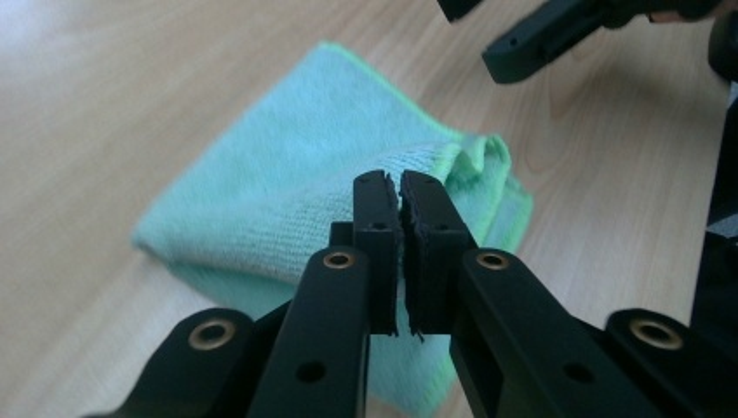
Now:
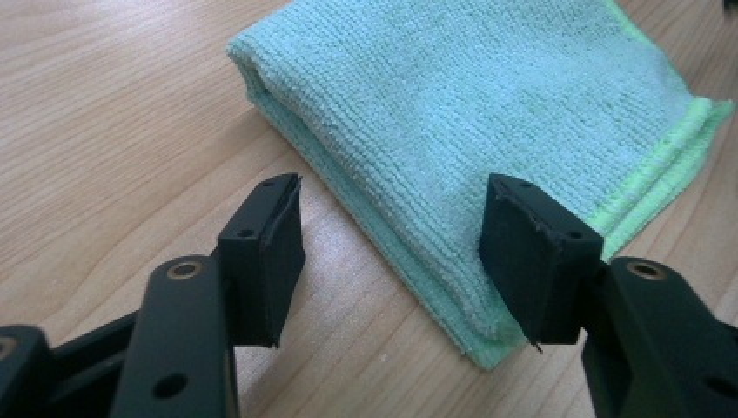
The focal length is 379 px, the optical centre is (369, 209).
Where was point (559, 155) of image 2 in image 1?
hidden
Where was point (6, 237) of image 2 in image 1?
out of view
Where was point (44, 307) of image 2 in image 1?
out of view
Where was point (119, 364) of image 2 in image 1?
on the gripper
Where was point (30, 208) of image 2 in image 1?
out of view
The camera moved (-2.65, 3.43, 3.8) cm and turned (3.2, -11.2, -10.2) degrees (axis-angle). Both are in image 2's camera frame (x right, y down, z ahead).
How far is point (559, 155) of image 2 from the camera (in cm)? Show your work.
Match in image 1: hidden, so can't triangulate
Depth ≈ 11.3 cm
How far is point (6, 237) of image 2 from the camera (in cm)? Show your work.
Match in image 1: out of view, so can't triangulate
Depth ≈ 10.9 cm
